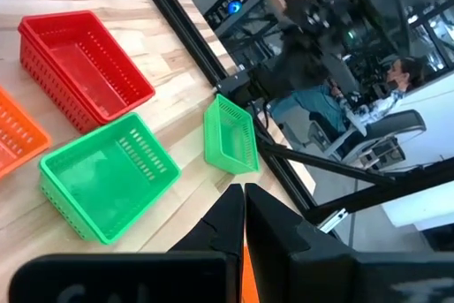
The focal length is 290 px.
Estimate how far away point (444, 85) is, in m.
3.497
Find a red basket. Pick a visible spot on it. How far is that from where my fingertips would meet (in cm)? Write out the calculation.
Where the fingertips would meet: at (243, 197), depth: about 11.0 cm
Red basket: at (77, 63), depth: about 44.1 cm
Forward = object depth - fingertip depth = 44.1 - 11.0 = 33.1 cm
Right of the fingertips: about -22.6 cm
Down from the fingertips: about -14.9 cm
Distance = sqrt(forward^2 + right^2 + down^2) = sqrt(33.1^2 + (-22.6)^2 + (-14.9)^2) = 42.8 cm
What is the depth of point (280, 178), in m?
0.762
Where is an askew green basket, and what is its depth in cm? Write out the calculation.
Location: (230, 144)
Opposite edges: (223, 97), (234, 173)
Span in pixels = sqrt((234 - 223)^2 + (173 - 97)^2) = 77 px
Real span: about 17.0 cm
Distance from the camera = focal length * real span / span in pixels = 290 * 17.0 / 77 = 64.0 cm
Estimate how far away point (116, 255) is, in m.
0.036
